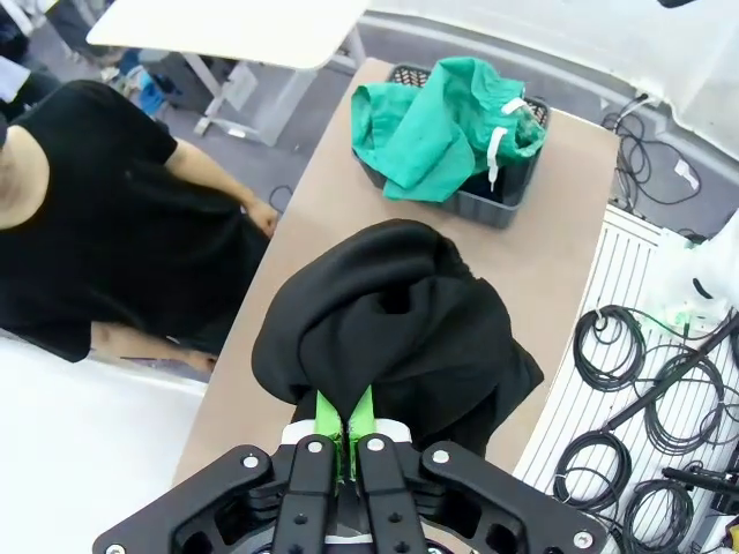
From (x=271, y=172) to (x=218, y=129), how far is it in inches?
18.41

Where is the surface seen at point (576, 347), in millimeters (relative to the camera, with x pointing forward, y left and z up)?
(791, -431, -142)

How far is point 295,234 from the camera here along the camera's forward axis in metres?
0.818

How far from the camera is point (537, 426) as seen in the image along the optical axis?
781 millimetres

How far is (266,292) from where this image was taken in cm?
80.3

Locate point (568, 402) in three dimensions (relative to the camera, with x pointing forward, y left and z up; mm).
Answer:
(778, -414, -255)

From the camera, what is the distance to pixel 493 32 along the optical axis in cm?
174.7

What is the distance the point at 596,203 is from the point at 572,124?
181 millimetres

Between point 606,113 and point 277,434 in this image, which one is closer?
point 277,434

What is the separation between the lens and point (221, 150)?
201.5cm

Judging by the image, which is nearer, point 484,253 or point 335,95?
point 484,253

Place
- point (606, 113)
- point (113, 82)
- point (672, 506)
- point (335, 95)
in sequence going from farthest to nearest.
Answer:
point (113, 82), point (335, 95), point (606, 113), point (672, 506)

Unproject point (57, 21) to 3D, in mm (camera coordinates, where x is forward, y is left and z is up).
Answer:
(1940, 2241, 1854)

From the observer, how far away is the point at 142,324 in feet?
2.435

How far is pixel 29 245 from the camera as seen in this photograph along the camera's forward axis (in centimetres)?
48.2

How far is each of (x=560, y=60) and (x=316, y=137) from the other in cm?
125.1

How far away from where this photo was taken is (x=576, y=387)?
0.782 meters

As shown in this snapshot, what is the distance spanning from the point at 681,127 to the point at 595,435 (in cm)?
164.9

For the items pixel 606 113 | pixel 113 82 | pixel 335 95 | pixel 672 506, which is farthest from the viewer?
pixel 113 82

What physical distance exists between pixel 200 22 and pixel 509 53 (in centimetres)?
146.6

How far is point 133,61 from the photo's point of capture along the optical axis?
93.24 inches

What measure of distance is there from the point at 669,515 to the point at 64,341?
1.280 m
